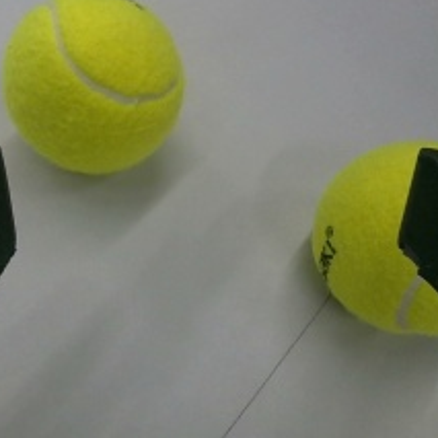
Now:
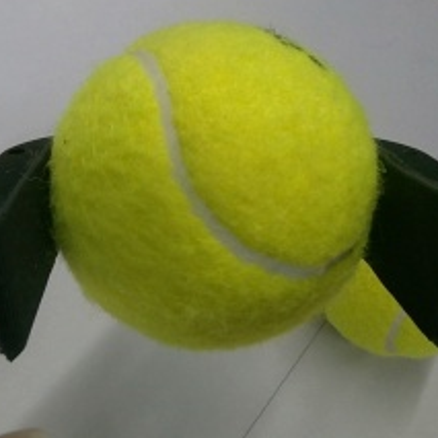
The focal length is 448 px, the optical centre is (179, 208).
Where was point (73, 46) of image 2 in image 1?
hidden
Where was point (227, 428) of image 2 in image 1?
[215, 413]
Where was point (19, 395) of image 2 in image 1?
out of view
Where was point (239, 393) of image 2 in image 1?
[230, 375]
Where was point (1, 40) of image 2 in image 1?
out of view
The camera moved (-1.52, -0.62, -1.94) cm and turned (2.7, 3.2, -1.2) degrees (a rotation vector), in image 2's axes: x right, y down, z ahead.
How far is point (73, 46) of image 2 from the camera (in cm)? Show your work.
In image 1: hidden, so can't triangulate
Estimated depth ~ 26.0 cm
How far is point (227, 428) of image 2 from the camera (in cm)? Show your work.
In image 1: (215, 413)
Lens distortion: small
Without the rotation = (215, 413) rotated by (-2.7, -3.2, 1.2) degrees = (186, 439)
Shift in x = 186 - 227 = -41 px
Pixels from centre = 186 - 179 = 7 px
Depth = (focal length * move right - pixels from centre * move ahead) / shift = (448 * (-1.52) - 7 * (-1.94)) / (-41) = (-680.96 - (-13.58)) / (-41) = -667.38 / (-41) = 16.3 cm
